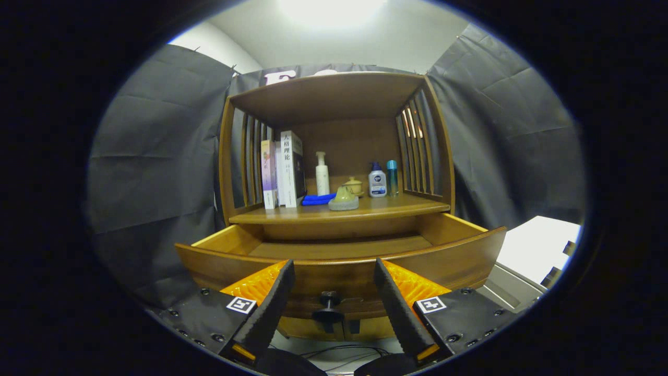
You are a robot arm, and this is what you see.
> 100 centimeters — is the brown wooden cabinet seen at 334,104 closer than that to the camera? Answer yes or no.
yes
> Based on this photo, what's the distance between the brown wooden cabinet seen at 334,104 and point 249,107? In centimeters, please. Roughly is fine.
approx. 28 centimeters
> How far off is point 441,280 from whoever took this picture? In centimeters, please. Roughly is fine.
approx. 16 centimeters
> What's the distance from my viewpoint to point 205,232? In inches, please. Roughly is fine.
approx. 29 inches
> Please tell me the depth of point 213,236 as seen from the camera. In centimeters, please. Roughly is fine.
approx. 26 centimeters
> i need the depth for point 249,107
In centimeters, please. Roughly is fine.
approx. 42 centimeters
